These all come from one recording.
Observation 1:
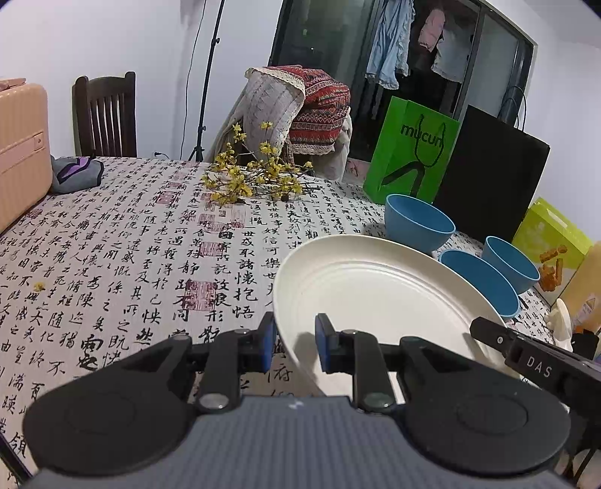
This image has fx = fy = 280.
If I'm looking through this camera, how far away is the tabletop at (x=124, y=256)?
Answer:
Roughly 34.0 centimetres from the viewpoint.
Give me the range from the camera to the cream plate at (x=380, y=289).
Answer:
22.5 centimetres from the camera.
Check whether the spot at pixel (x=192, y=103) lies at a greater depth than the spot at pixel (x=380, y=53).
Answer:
no
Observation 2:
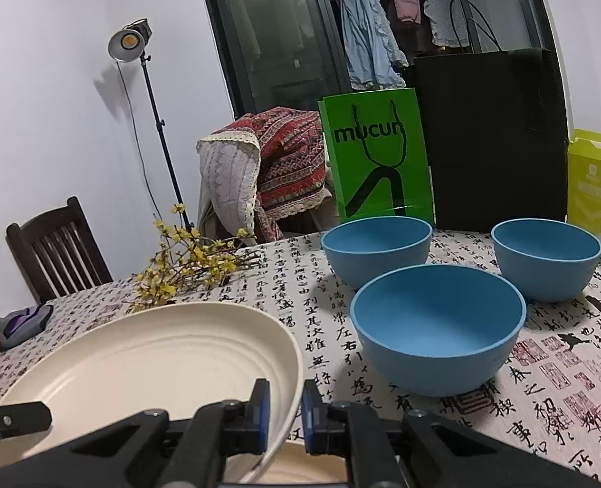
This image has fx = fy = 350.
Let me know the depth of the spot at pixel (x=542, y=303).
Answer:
Approximately 35.8 centimetres.
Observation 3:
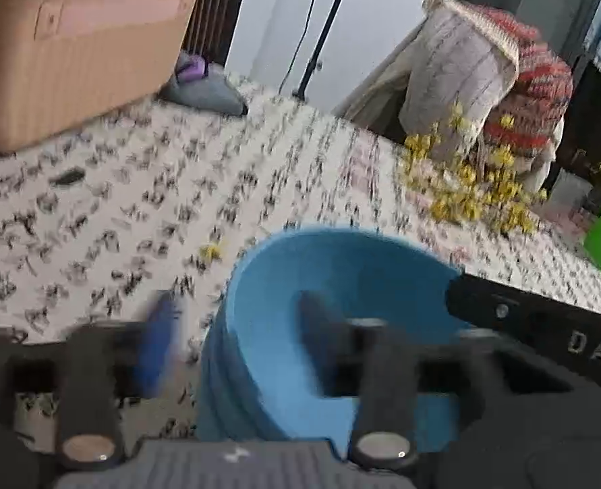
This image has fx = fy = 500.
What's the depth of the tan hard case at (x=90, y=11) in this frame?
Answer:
35.2 centimetres, roughly.
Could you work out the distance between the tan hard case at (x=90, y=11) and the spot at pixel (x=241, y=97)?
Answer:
Approximately 33.9 centimetres.
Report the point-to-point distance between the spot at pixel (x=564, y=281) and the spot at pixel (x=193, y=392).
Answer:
About 58.0 centimetres.
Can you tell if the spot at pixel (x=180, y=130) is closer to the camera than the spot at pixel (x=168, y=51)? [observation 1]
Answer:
no
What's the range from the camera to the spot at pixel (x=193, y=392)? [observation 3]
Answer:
27.7 centimetres from the camera.
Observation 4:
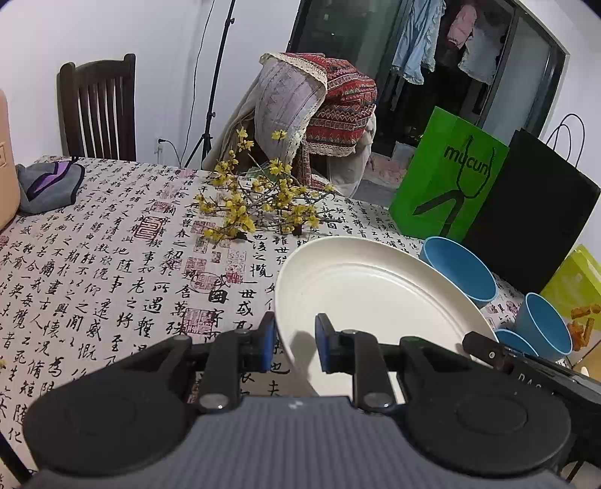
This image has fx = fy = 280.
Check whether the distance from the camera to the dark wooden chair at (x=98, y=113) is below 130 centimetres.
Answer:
yes
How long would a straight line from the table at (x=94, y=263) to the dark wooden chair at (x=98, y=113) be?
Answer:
It's about 70.5 centimetres.
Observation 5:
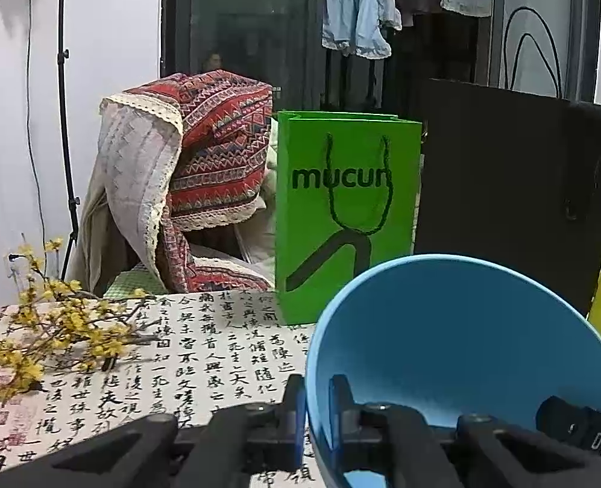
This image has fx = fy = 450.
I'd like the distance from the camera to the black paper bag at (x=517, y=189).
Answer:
That's 51.8 centimetres.
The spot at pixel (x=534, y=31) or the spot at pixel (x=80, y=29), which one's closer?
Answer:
The nearer one is the spot at pixel (x=80, y=29).
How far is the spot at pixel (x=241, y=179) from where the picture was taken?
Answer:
110.7 centimetres.
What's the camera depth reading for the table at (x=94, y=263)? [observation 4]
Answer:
Around 30.8 centimetres.
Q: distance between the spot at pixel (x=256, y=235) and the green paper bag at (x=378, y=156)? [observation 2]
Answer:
That's roughly 53.0 centimetres.
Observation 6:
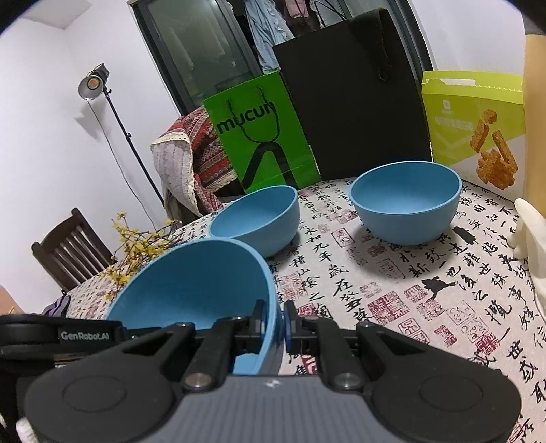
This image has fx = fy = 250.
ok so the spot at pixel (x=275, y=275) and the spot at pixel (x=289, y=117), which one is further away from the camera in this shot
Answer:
The spot at pixel (x=289, y=117), it's more distant.
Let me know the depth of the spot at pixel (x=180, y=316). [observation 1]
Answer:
Around 28.8 centimetres.
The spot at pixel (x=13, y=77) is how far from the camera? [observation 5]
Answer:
The spot at pixel (x=13, y=77) sits about 148.5 centimetres away.
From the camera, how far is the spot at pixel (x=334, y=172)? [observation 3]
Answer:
Depth: 63.2 centimetres.
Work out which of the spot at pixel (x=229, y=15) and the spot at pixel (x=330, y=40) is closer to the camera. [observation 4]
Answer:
The nearer one is the spot at pixel (x=229, y=15).
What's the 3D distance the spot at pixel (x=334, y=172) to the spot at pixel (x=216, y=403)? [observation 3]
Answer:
Close to 48.3 centimetres.
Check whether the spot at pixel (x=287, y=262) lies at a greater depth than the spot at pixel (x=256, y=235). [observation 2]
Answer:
no
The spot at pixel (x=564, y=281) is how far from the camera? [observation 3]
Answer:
65.5 centimetres, roughly.
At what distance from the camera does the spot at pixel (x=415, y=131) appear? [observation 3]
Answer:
It's about 127.1 centimetres away.
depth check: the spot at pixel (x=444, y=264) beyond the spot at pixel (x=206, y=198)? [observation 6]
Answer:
no
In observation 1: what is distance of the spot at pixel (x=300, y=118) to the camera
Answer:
Close to 109.7 centimetres.
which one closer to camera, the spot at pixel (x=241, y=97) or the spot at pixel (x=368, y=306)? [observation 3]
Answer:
That's the spot at pixel (x=368, y=306).
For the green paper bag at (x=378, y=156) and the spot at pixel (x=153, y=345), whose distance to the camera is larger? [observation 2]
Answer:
The green paper bag at (x=378, y=156) is farther.
